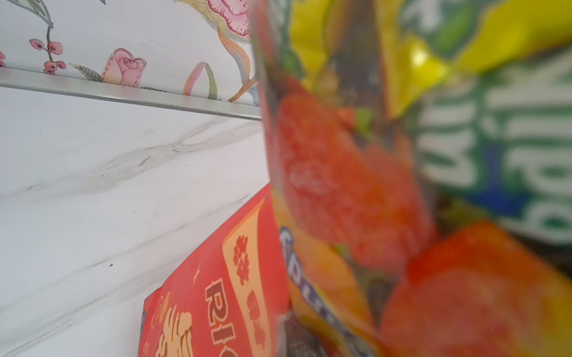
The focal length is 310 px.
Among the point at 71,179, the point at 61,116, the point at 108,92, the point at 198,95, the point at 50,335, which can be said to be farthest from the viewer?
the point at 198,95

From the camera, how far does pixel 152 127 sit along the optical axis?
1.332 feet

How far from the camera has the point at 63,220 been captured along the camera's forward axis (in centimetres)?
31.2

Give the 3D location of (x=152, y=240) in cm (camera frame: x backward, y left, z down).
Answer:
(-33.7, 15.1, 6.6)

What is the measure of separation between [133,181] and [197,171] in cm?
7.7

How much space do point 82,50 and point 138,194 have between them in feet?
0.605

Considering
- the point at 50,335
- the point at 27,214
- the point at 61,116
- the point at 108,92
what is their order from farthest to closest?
the point at 108,92 > the point at 61,116 > the point at 27,214 > the point at 50,335

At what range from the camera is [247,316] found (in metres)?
0.110

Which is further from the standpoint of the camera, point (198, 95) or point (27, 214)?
point (198, 95)

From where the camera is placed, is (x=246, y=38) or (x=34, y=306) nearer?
(x=34, y=306)

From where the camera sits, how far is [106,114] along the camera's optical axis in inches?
15.34

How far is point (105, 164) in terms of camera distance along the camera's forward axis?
358 millimetres

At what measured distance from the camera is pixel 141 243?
13.05 inches

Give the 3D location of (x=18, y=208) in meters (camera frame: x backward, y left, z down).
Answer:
(-0.301, 0.272, 0.029)

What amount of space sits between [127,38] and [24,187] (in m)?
0.201

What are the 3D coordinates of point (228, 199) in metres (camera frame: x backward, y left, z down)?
(-0.398, 0.076, 0.026)

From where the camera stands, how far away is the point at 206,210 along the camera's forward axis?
1.244 feet

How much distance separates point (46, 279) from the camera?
0.924 ft

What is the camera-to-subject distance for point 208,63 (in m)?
0.441

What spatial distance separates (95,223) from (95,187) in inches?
1.64

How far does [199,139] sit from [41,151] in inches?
7.00

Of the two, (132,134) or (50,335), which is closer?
(50,335)

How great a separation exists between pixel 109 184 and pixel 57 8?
18.6 cm
